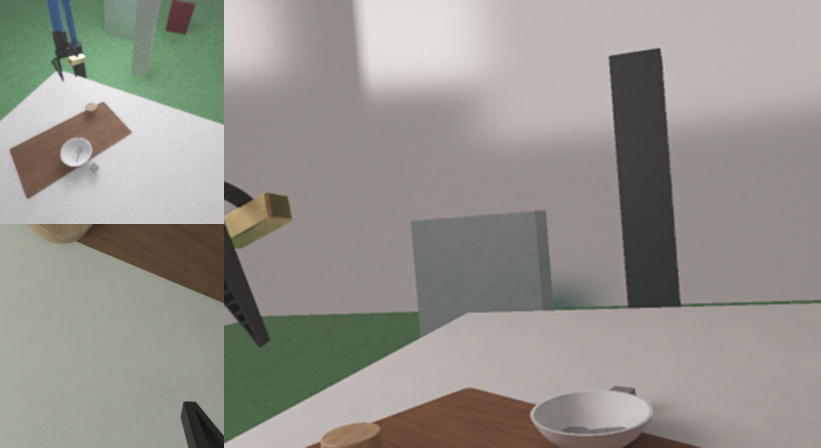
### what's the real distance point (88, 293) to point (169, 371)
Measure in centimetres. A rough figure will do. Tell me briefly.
Estimated: 11 cm.

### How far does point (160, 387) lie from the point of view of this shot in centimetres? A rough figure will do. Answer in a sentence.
The depth is 25 cm.

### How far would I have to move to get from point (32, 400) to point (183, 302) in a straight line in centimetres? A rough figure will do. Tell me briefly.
Roughly 16 cm.

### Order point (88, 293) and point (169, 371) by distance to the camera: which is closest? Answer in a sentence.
That would be point (88, 293).

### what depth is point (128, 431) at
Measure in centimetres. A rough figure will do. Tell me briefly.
25 cm from the camera.

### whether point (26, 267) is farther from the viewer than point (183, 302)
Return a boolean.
false

